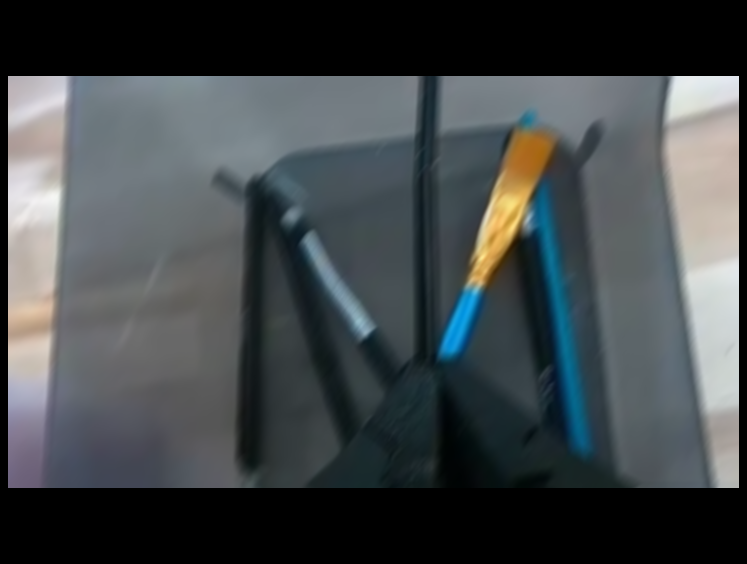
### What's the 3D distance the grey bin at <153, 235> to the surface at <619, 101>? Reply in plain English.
About 17.8 cm apart.

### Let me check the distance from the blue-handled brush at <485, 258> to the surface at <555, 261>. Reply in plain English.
My estimate is 2.3 cm.

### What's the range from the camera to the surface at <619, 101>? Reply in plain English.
It's 17.6 cm away.

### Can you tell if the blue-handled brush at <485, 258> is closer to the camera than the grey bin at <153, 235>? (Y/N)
Y

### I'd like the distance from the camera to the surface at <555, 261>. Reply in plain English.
Roughly 16.9 cm from the viewpoint.

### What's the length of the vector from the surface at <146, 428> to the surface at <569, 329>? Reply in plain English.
Around 15.3 cm, point to point.

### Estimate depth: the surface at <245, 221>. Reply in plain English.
Approximately 20.0 cm.

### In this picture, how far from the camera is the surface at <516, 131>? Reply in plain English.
Depth: 17.8 cm.

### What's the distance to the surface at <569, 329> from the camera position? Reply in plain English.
Around 16.5 cm.

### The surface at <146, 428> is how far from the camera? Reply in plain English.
Its depth is about 19.2 cm.

